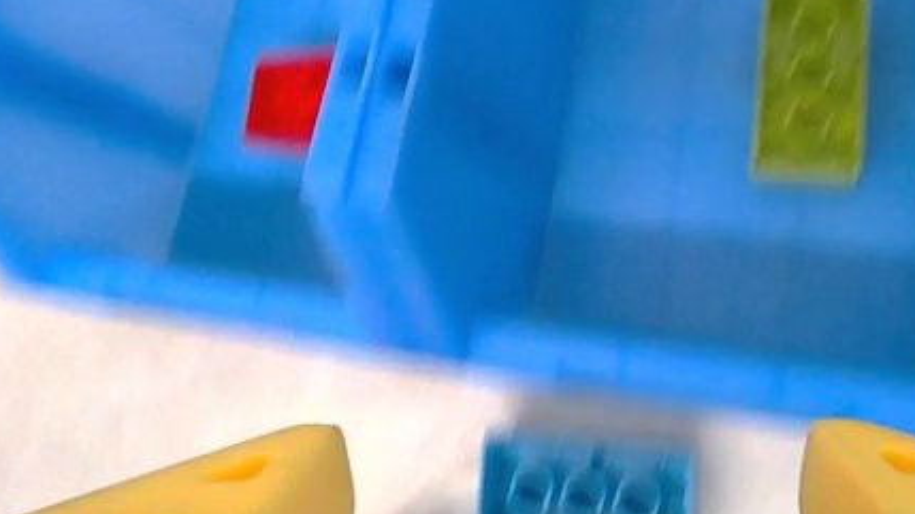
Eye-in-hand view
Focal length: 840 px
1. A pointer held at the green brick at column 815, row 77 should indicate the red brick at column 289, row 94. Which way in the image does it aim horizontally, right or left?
left
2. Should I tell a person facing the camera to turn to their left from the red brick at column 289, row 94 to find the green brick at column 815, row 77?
yes
